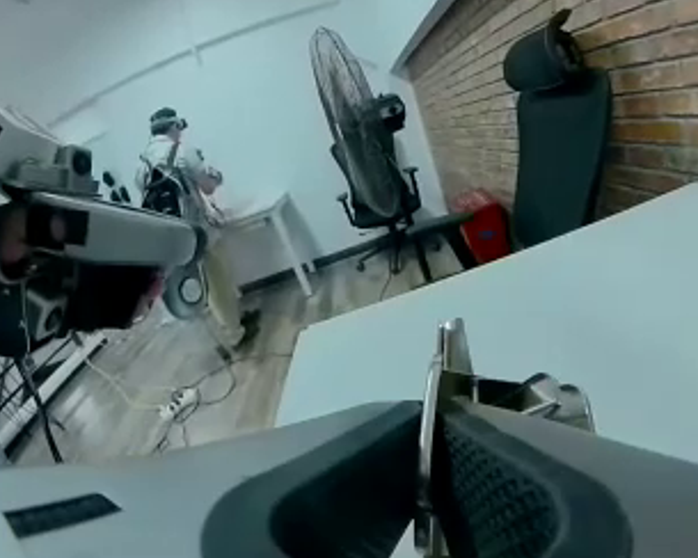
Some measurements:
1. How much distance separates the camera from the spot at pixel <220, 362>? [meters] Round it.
The spot at pixel <220, 362> sits about 2.32 meters away.
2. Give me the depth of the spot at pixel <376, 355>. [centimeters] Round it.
Roughly 44 centimeters.
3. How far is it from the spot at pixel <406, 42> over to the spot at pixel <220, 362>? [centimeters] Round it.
Roughly 230 centimeters in a straight line.
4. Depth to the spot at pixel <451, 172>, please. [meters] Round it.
About 2.28 meters from the camera.
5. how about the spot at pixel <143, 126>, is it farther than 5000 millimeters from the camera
no
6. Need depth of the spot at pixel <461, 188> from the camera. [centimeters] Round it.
It's 220 centimeters away.
